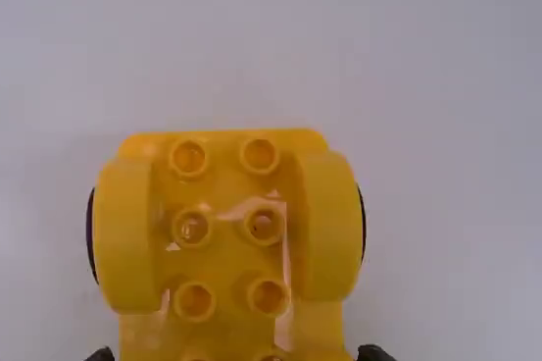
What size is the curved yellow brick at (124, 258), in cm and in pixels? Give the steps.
Physical size ≈ 3.0 cm
Edges: (119, 159), (128, 313)
Size in pixels = √((128 − 119)² + (313 − 159)²) = 154 px
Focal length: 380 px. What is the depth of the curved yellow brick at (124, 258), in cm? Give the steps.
Depth = focal length × physical size / size in pixels = 380 × 3.0 / 154 = 7.4 cm
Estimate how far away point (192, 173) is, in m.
0.08
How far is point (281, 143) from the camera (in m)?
0.08
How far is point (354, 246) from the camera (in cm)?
7.1
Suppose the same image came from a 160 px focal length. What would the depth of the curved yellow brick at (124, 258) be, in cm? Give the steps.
Depth = focal length × physical size / size in pixels = 160 × 3.0 / 154 = 3.1 cm
